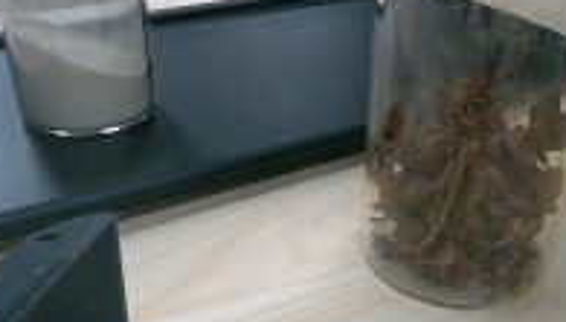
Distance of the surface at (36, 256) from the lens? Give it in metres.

0.083 metres.

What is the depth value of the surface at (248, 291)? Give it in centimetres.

19.8 centimetres.

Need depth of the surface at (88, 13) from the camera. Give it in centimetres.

25.3 centimetres.

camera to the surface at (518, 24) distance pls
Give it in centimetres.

14.7 centimetres.

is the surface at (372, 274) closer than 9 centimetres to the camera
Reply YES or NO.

NO.

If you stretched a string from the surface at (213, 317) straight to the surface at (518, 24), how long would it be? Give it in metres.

0.117 metres.

